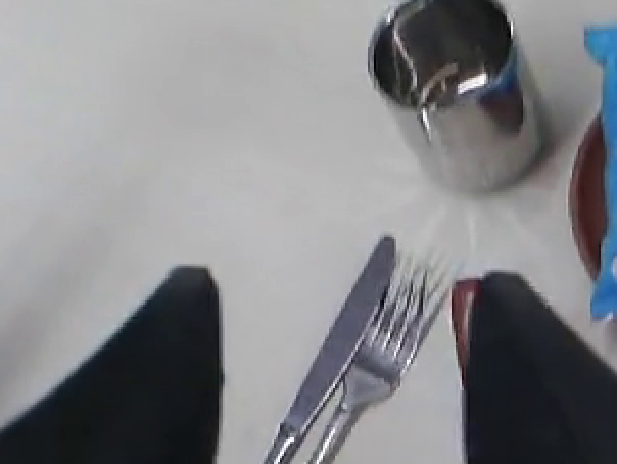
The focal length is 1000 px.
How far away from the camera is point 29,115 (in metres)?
0.628

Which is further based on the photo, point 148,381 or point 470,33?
point 470,33

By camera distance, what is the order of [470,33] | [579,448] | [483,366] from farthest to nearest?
[470,33] → [483,366] → [579,448]

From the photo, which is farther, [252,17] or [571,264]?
[252,17]

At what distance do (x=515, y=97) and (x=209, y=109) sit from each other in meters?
0.203

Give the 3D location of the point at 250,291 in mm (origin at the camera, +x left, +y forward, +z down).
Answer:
(29, 515, 29)

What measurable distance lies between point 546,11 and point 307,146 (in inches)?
5.68

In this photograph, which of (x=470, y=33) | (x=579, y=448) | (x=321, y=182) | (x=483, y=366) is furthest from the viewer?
(x=321, y=182)

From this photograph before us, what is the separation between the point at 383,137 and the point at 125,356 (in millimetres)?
435

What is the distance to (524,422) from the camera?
9.1 cm

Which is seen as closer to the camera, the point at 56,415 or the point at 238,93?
the point at 56,415

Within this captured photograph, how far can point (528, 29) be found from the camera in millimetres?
513

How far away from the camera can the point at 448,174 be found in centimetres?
47.8

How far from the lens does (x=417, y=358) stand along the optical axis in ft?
1.535

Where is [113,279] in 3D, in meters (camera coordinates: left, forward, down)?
(0.105, 0.551, 0.025)

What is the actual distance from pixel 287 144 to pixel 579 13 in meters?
0.168

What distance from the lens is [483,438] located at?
0.352 ft

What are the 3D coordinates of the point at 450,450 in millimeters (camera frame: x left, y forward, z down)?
(-60, 446, 91)

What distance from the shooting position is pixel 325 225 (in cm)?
51.4

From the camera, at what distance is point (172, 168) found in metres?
0.567

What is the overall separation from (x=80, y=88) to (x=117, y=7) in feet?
0.202

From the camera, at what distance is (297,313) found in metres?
0.500

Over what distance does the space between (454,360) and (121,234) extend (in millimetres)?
204
